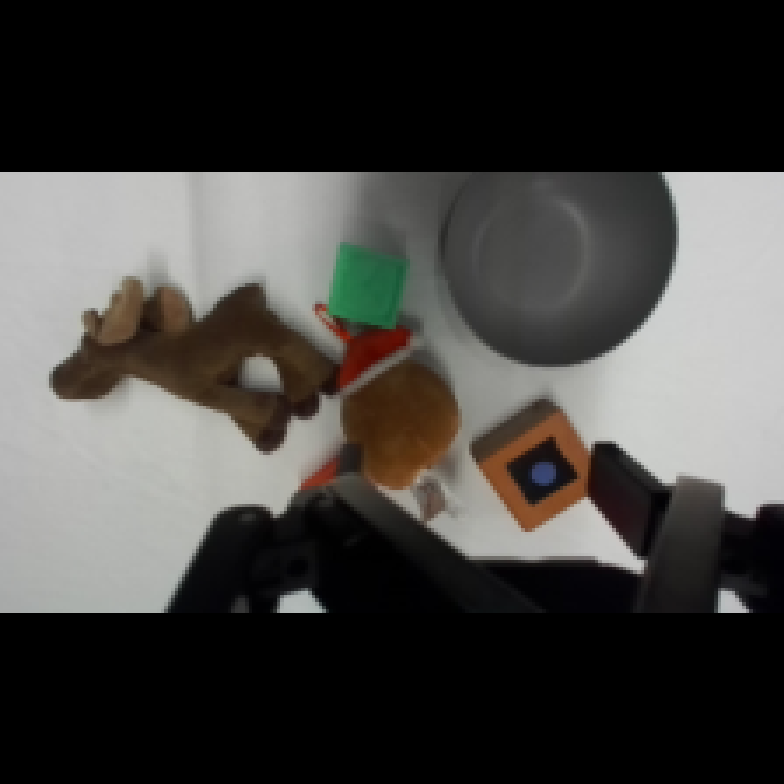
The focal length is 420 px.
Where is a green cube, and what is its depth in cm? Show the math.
Position in the image: (369, 288)
Edge pixels: (361, 324), (375, 252)
Apparent size = √((375 - 361)² + (324 - 252)²) = 73 px
Physical size ≈ 5.7 cm
Depth = focal length × physical size / apparent size = 420 × 5.7 / 73 = 32.8 cm
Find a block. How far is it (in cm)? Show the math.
Position in the image: (537, 463)
Edge pixels: (509, 421), (566, 509)
Apparent size = √((566 - 509)² + (509 - 421)²) = 105 px
Physical size ≈ 9.7 cm
Depth = focal length × physical size / apparent size = 420 × 9.7 / 105 = 38.8 cm
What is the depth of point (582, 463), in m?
0.387
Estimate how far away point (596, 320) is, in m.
0.363
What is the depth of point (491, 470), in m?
0.386
